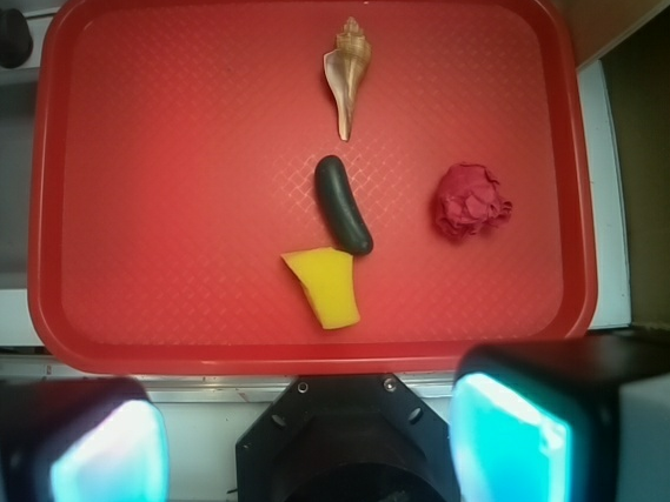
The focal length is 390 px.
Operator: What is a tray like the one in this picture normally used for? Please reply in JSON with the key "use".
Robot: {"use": "carrying food and dishes"}
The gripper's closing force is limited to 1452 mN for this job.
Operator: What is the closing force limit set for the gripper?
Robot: The closing force limit is 1452 mN.
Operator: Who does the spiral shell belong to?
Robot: Can't tell from the photo.
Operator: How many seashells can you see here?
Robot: There is one seashell.
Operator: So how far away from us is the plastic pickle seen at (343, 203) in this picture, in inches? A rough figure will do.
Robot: About 10 inches.
